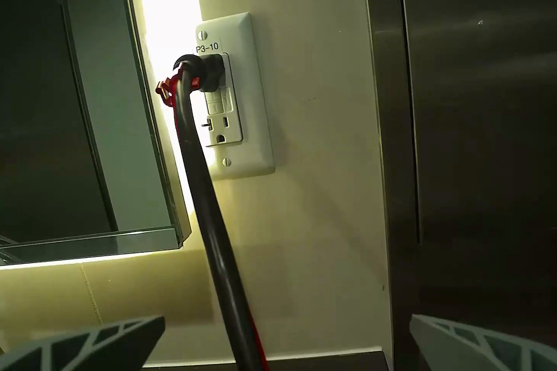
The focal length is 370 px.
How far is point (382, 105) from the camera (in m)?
0.28
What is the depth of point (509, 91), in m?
0.27
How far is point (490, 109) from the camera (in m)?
0.27
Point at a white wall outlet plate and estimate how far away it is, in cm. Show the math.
Position in the image: (230, 114)
Opposite edges: (214, 19), (240, 176)
Size in pixels = sqrt((240 - 214)**2 + (176 - 19)**2) = 159 px
Physical size ~ 12.1 cm
Depth = focal length * physical size / size in pixels = 370 * 12.1 / 159 = 28.2 cm
